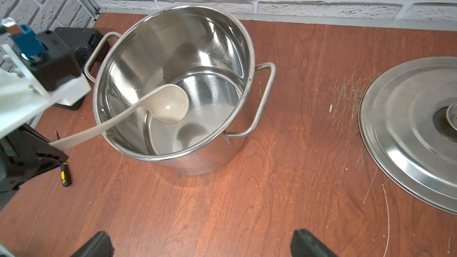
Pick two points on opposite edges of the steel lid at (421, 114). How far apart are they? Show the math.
True size ~ 24.6 cm
Edge pixels: (421, 58), (421, 199)
Apparent size = 199 - 58 = 141 px
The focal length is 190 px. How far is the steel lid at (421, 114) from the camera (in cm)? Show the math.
Distance from the camera = focal length * true size / apparent size = 190 * 24.6 / 141 = 33.1 cm
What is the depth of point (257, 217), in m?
0.345
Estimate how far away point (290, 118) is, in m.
0.390
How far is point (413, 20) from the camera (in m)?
0.400
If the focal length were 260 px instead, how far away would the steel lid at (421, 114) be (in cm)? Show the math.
Distance from the camera = focal length * true size / apparent size = 260 * 24.6 / 141 = 45.4 cm
